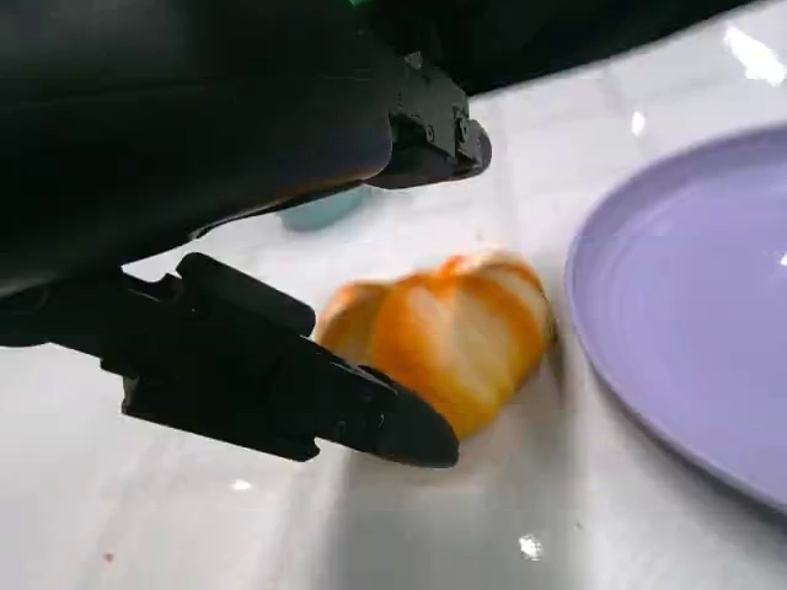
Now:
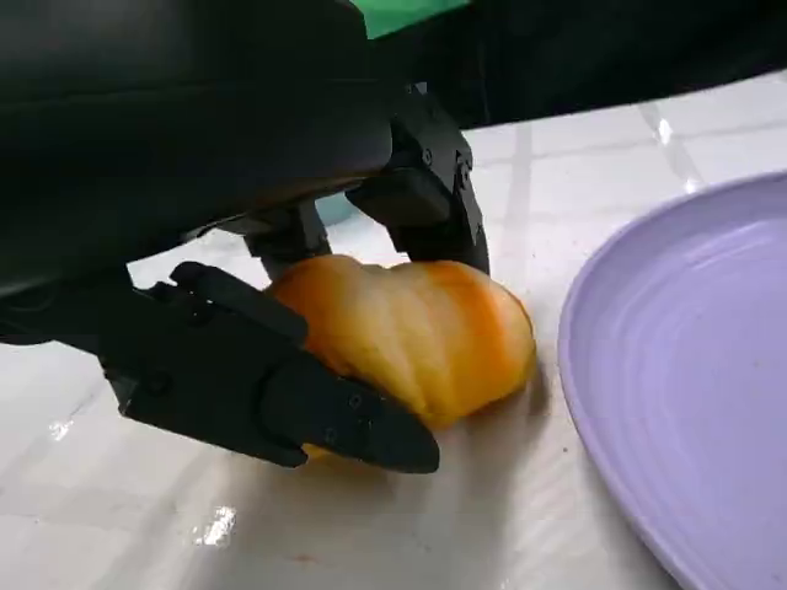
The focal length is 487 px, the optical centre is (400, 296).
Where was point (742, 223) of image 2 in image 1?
[690, 189]
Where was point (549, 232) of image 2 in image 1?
[534, 206]
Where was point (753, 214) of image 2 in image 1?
[698, 181]
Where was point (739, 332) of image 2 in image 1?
[695, 278]
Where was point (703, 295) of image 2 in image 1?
[666, 252]
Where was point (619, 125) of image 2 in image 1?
[579, 94]
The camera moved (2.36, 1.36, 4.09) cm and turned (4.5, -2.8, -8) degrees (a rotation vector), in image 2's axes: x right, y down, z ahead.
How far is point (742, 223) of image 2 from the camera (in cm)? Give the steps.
In image 1: (690, 189)
Lens distortion: small
Without the rotation = (690, 189) rotated by (-4.5, 2.8, 8) degrees = (730, 269)
Parallax in y = 269 − 223 = 46 px
Pixels from centre = 269 − 296 = -27 px
Depth = (focal length × move down − pixels from centre × move ahead) ÷ parallax = (487 × 1.36 − (-27) × 4.09) ÷ 46 = (662.32 − (-110.43)) ÷ 46 = 772.75 ÷ 46 = 16.8 cm
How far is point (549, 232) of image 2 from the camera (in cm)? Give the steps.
In image 1: (534, 206)
Lens distortion: small
Without the rotation = (534, 206) rotated by (-4.5, 2.8, 8) degrees = (567, 265)
Parallax in y = 265 − 232 = 33 px
Pixels from centre = 265 − 296 = -31 px
Depth = (focal length × move down − pixels from centre × move ahead) ÷ parallax = (487 × 1.36 − (-31) × 4.09) ÷ 33 = (662.32 − (-126.79)) ÷ 33 = 789.11 ÷ 33 = 23.9 cm
